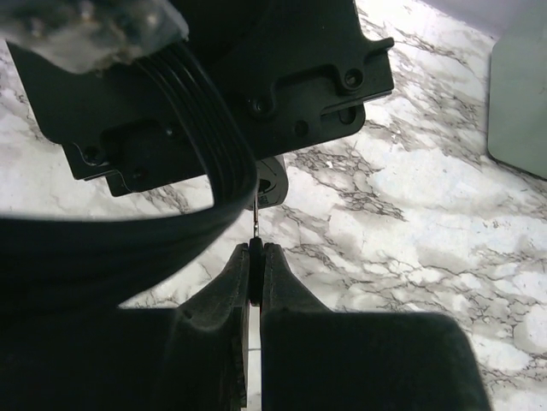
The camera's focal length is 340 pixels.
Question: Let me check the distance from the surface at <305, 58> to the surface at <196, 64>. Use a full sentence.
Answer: A straight line from the surface at <305, 58> to the surface at <196, 64> would be 0.023 m long.

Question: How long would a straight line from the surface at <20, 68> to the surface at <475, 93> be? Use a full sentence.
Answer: The Euclidean distance from the surface at <20, 68> to the surface at <475, 93> measures 0.470 m.

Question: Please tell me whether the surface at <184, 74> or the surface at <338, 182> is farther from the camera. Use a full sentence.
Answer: For the surface at <184, 74> versus the surface at <338, 182>, the deeper object is the surface at <338, 182>.

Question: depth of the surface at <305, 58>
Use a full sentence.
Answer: Along the camera's viewing axis, the surface at <305, 58> is 0.072 m out.

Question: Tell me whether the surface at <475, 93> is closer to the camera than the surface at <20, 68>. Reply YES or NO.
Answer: NO

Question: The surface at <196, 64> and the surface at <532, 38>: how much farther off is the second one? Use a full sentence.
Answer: Relative to the surface at <196, 64>, the surface at <532, 38> is further back by 0.288 m.

